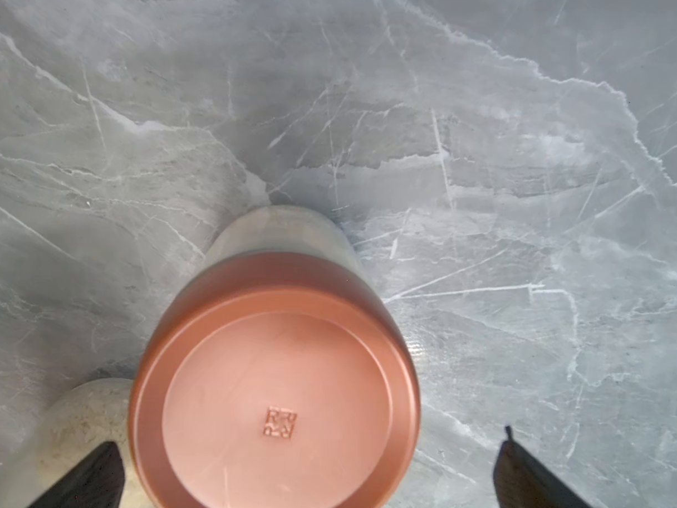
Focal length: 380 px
How far left or right should I steer the arm to line up with the red-lidded jar seen at <276, 414>?

left 0.010 m

From the hand camera, give the red-lidded jar seen at <276, 414>'s vertical offset from the gripper centerline.

up 0.001 m

Looking down the gripper's axis, how far ahead of the tips is the red-lidded jar seen at <276, 414>?

0.013 m

